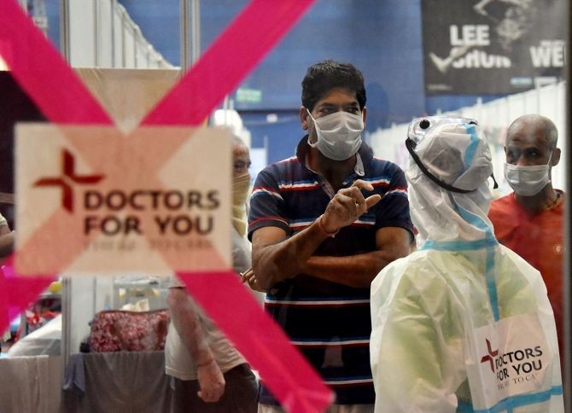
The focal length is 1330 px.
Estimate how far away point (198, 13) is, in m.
3.201
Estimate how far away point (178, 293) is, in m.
3.180
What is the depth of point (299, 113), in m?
3.285
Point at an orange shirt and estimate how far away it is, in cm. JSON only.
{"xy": [534, 243], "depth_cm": 372.3}
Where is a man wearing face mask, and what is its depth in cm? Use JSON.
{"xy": [534, 205], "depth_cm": 370.0}
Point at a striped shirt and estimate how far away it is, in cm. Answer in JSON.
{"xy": [323, 300], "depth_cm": 329.0}
